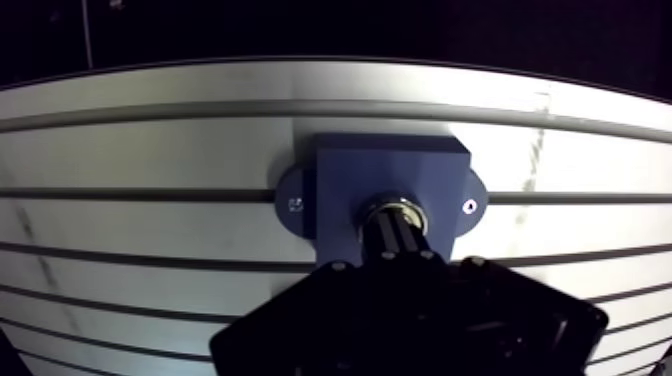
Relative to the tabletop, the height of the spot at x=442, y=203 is 3 cm.
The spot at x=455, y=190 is 3 cm above the tabletop.
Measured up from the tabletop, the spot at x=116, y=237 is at 0 cm.
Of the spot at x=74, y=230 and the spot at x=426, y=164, the spot at x=74, y=230 is lower.
